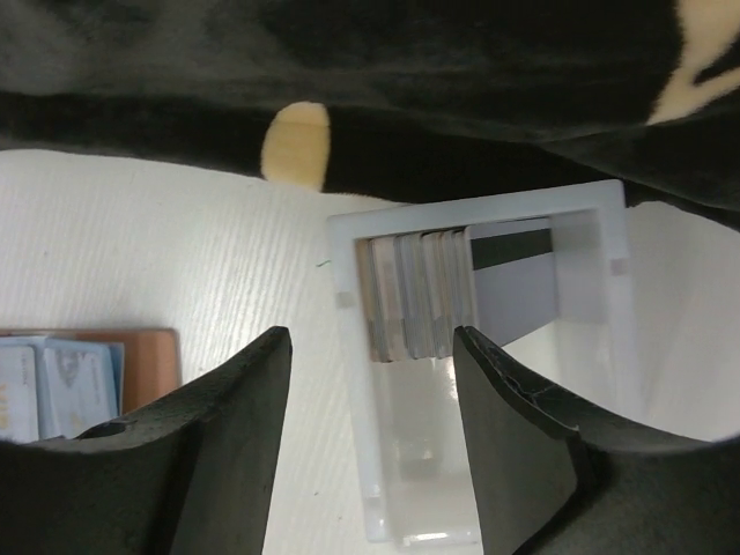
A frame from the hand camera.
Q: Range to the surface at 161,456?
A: 6.2 cm
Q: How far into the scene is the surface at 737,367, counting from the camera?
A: 27.3 cm
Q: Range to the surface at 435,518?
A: 26.3 cm
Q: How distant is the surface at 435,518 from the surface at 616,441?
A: 22.2 cm
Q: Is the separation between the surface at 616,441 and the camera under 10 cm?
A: yes
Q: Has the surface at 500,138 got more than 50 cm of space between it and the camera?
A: no
